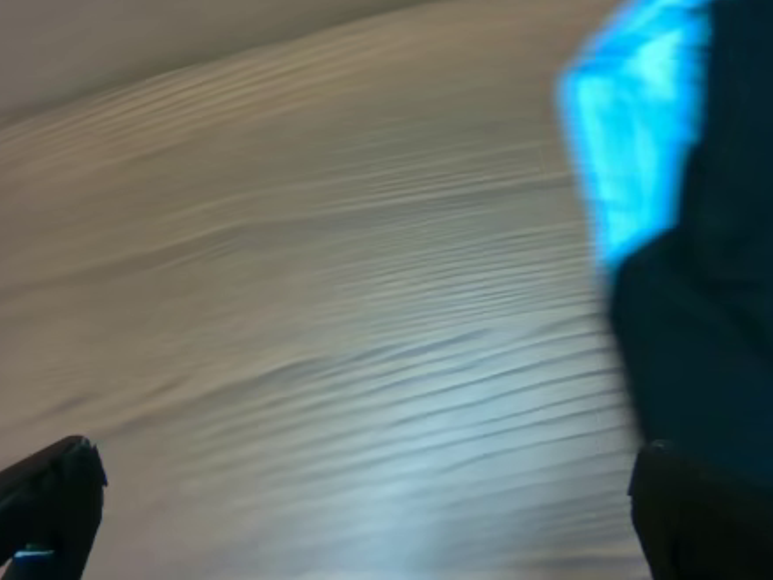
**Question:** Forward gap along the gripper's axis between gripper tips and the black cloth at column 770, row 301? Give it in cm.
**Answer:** 17.2 cm

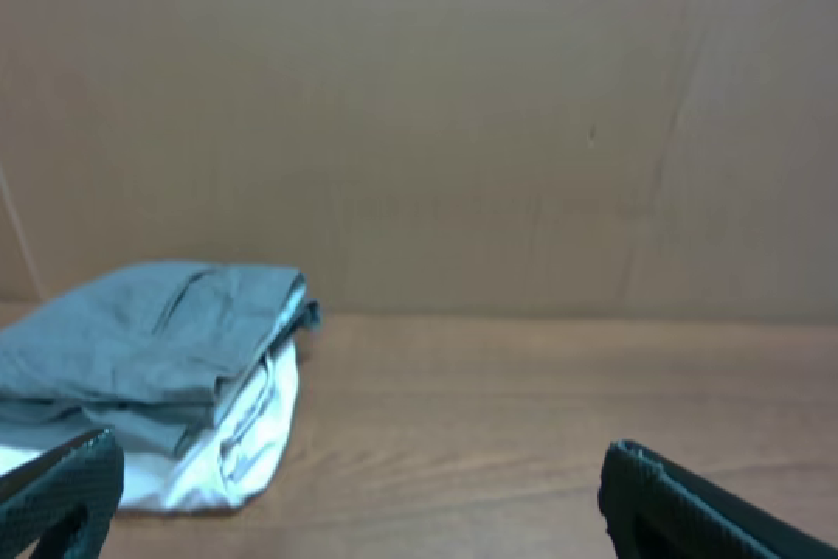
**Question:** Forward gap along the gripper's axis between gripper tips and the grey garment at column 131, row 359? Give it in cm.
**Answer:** 27.1 cm

